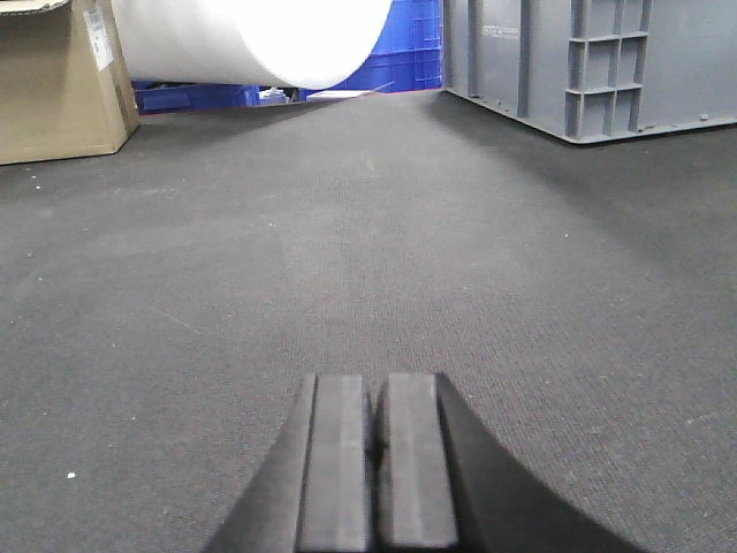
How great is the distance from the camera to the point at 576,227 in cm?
53.4

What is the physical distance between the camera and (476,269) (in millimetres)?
477

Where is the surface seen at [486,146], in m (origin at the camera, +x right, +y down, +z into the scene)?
(0.165, -0.155, 0.805)

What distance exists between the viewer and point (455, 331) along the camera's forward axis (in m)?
0.394

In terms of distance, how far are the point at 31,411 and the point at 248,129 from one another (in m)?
0.768

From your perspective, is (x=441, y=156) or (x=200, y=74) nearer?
(x=441, y=156)

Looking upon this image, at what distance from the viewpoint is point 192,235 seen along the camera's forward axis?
598 millimetres

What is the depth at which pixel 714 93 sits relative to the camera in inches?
29.26

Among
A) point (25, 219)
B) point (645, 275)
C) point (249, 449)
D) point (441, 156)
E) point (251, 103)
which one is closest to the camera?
point (249, 449)

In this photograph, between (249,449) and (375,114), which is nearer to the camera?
(249,449)

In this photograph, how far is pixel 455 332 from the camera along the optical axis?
1.289 ft

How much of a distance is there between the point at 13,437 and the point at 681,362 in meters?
0.394

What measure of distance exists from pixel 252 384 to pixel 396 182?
15.75 inches

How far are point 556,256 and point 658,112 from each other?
387 mm

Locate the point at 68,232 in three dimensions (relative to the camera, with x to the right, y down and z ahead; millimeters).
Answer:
(-333, -28, 638)

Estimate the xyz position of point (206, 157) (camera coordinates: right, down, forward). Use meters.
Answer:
(-0.252, -0.155, 0.889)

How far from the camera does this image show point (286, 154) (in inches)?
34.12

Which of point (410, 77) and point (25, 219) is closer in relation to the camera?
point (25, 219)

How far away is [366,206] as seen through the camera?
0.635 m

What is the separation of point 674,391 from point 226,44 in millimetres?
915

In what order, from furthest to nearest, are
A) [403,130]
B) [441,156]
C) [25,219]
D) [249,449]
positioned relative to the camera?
[403,130]
[441,156]
[25,219]
[249,449]

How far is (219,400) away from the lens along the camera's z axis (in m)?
0.347

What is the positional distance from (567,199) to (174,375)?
0.424 meters
